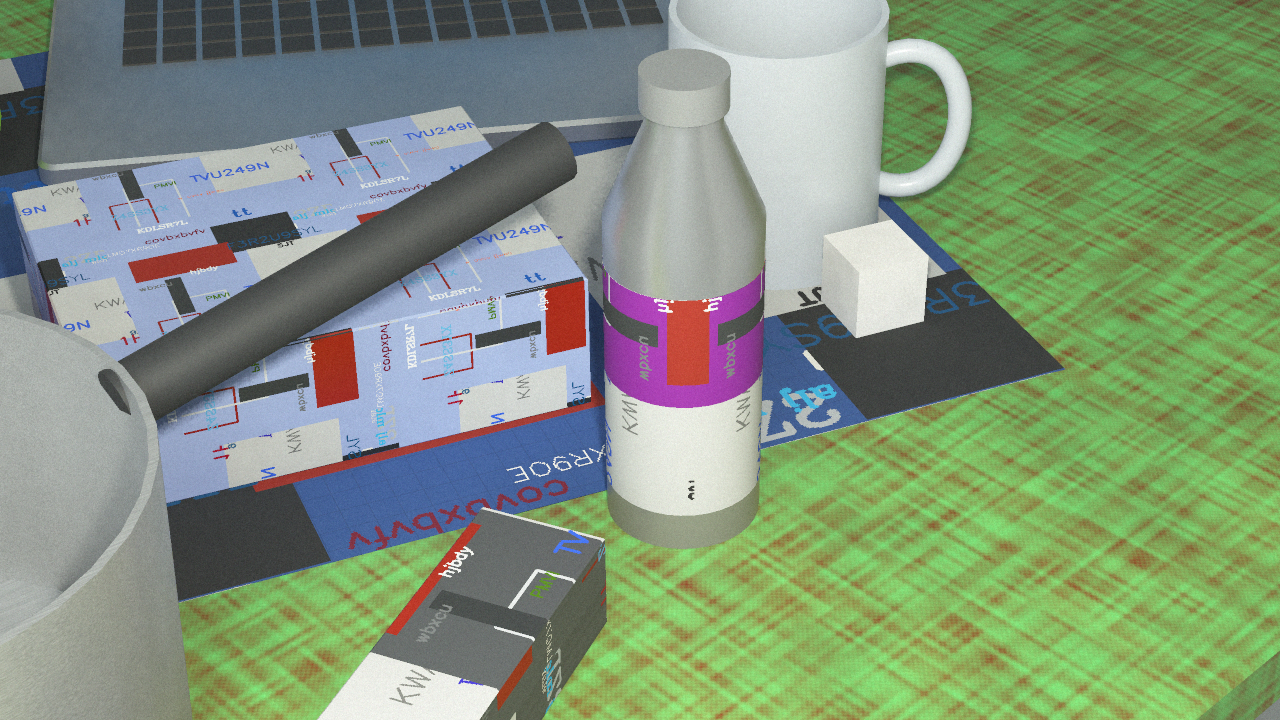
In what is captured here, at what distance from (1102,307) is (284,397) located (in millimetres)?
339

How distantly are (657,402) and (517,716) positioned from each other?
123mm

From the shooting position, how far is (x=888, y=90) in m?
1.110

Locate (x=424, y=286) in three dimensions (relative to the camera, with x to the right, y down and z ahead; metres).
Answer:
(-0.080, -0.027, 0.861)

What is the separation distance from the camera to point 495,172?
2.513ft

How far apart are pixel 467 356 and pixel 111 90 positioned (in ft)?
1.046

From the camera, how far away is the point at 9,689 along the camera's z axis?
0.618 metres

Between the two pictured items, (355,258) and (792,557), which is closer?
(355,258)

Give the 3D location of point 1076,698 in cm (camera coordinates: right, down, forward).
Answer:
(14.3, 11.1, 75.7)

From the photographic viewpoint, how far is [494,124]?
105.9 cm

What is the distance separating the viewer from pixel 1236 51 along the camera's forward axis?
44.91 inches

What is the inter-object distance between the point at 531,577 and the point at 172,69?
45.4 cm

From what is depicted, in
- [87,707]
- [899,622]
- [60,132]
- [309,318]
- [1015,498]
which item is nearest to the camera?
[87,707]

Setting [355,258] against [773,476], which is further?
[773,476]

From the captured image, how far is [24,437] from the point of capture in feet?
2.516

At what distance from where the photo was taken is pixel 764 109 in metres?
0.916

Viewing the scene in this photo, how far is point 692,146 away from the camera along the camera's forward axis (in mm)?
747
